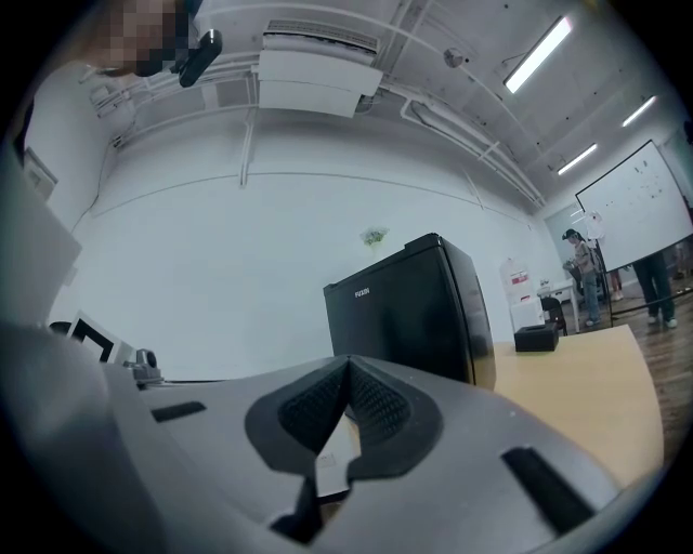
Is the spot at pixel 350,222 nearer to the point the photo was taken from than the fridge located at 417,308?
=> No.
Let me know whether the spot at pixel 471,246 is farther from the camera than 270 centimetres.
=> No.
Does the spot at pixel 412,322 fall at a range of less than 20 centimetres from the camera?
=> No.
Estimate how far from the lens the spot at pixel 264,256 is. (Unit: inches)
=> Estimated at 31.7 inches.
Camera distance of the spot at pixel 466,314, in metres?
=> It's 0.264 metres away.
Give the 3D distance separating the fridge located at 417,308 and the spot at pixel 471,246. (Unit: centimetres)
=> Somewhere around 156.3 centimetres.
